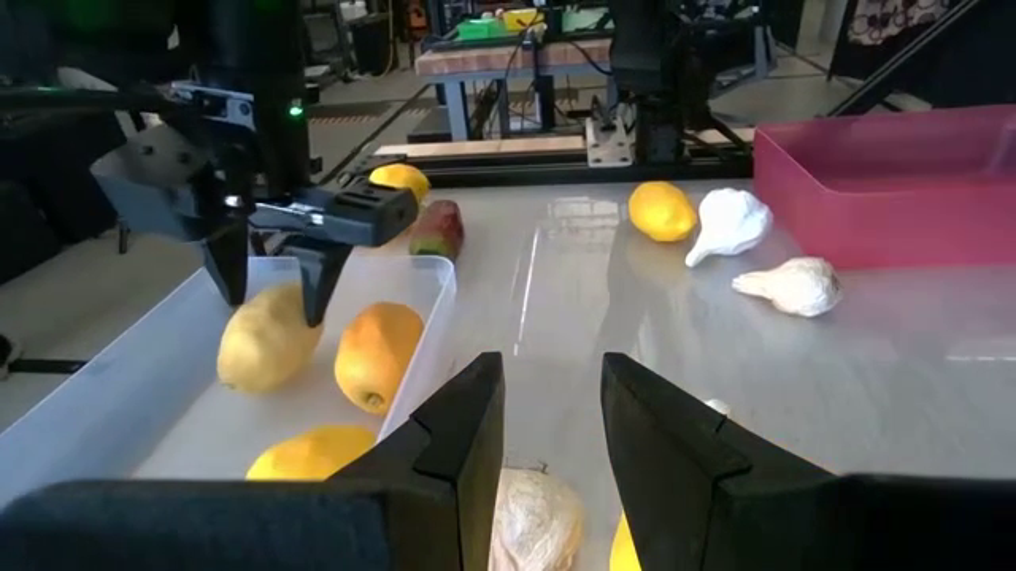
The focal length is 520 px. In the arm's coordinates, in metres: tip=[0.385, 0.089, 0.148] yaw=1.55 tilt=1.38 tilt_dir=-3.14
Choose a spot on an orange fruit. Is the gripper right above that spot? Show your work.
Orange fruit: pixel (383, 333)
Where the gripper would land: below the image
Offset right in the image: about -0.098 m
Offset up in the image: about 0.165 m
Image right, in the arm's axes = (cos(yaw), sin(yaw)) = (cos(1.55), sin(1.55)) = (0.021, 1.000)
Image up, in the arm's axes = (-sin(yaw), cos(yaw)) = (-1.000, 0.021)
Move = offset right * image right + offset up * image up = -0.098 * (0.021, 1.000) + 0.165 * (-1.000, 0.021) = (-0.167, -0.095) m
Target = tip + move = (0.385, 0.089) + (-0.167, -0.095) = (0.218, -0.006) m
Distance to move = sqrt((-0.167)^2 + (-0.095)^2) = 0.192 m
Lined up (within 0.02 m)? 0.192 >= 0.02, so no
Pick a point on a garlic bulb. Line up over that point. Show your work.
Garlic bulb: pixel (735, 216)
Where the gripper would land: below the image
Offset right in the image: about 0.156 m
Offset up in the image: about 0.297 m
Image right, in the arm's axes = (cos(yaw), sin(yaw)) = (cos(1.55), sin(1.55)) = (0.021, 1.000)
Image up, in the arm's axes = (-sin(yaw), cos(yaw)) = (-1.000, 0.021)
Move = offset right * image right + offset up * image up = 0.156 * (0.021, 1.000) + 0.297 * (-1.000, 0.021) = (-0.294, 0.162) m
Target = tip + move = (0.385, 0.089) + (-0.294, 0.162) = (0.091, 0.251) m
Distance to move = sqrt((-0.294)^2 + 0.162^2) = 0.336 m
Lined up to begin with (within 0.02 m)? 0.336 >= 0.02, so no
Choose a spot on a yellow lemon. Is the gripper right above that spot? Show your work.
Yellow lemon: pixel (661, 211)
Where the gripper would land: below the image
Offset right in the image: about 0.106 m
Offset up in the image: about 0.333 m
Image right, in the arm's axes = (cos(yaw), sin(yaw)) = (cos(1.55), sin(1.55)) = (0.021, 1.000)
Image up, in the arm's axes = (-sin(yaw), cos(yaw)) = (-1.000, 0.021)
Move = offset right * image right + offset up * image up = 0.106 * (0.021, 1.000) + 0.333 * (-1.000, 0.021) = (-0.331, 0.113) m
Target = tip + move = (0.385, 0.089) + (-0.331, 0.113) = (0.054, 0.202) m
Distance to move = sqrt((-0.331)^2 + 0.113^2) = 0.350 m
Lined up (within 0.02 m)? 0.350 >= 0.02, so no
